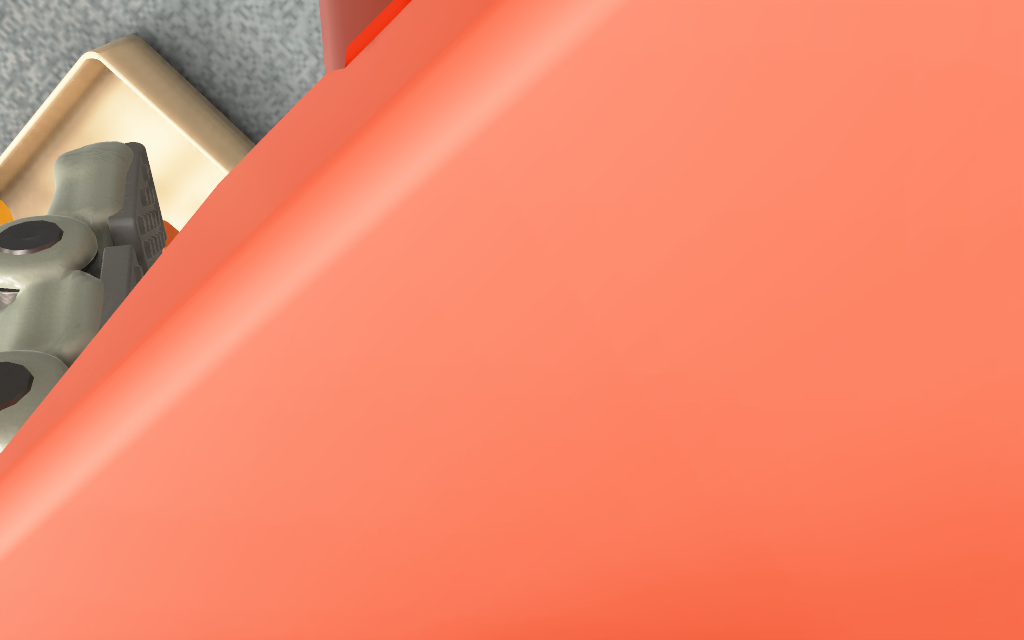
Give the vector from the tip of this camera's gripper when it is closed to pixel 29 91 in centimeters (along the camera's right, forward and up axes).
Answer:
(-27.7, 31.6, 12.3)

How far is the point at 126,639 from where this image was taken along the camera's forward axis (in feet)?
0.101

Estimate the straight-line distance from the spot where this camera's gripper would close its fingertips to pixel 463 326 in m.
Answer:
0.123

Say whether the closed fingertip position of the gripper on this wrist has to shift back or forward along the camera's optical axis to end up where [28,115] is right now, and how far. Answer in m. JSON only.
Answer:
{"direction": "forward", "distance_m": 0.323}

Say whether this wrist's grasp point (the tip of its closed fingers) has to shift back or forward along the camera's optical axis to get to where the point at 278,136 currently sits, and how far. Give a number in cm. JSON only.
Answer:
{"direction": "back", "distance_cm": 9.9}

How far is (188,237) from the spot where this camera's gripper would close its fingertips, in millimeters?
104

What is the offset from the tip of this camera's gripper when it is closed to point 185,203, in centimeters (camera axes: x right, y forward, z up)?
(-19.8, 34.3, 6.2)

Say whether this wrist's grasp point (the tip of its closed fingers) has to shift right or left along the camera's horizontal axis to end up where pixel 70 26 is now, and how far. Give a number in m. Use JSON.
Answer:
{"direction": "left", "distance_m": 0.243}

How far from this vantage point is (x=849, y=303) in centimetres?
2.3

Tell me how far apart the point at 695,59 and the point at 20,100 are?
544mm

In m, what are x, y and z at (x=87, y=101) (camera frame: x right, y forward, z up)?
(-0.244, 0.459, 0.125)

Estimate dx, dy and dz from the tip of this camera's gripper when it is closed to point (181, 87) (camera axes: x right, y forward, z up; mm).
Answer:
(-182, 297, 120)

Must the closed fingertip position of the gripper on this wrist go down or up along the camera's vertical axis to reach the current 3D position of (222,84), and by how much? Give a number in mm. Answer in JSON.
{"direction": "up", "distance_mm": 125}

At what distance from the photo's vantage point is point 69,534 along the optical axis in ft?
0.091

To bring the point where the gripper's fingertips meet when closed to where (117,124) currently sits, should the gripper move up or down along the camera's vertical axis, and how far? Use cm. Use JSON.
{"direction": "up", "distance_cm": 10.5}

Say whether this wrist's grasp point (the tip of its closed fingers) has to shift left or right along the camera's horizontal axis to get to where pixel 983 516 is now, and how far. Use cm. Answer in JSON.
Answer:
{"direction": "right", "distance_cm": 1.7}

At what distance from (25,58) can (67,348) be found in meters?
0.453

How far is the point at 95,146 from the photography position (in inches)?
4.93

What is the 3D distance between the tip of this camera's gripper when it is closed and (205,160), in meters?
0.385
